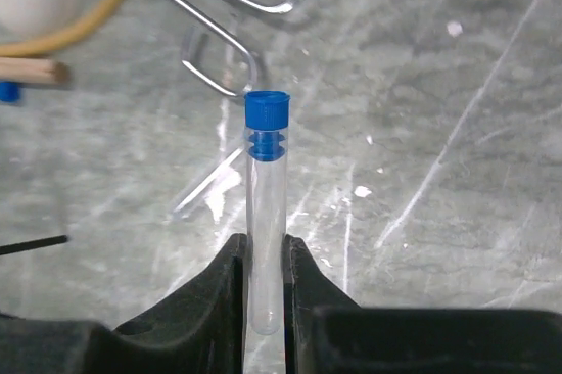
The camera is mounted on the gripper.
Operator: Seen from in front of a backlit sign showing this photo, does the blue cap seen at (268, 104) appear to the left or right of the wooden stick seen at (45, 72)?
Robot: right
Operator: Suppose the frame gets spun around a half turn. Would the blue cap seen at (268, 104) then be to the left or right of the wooden stick seen at (45, 72)?
Robot: left
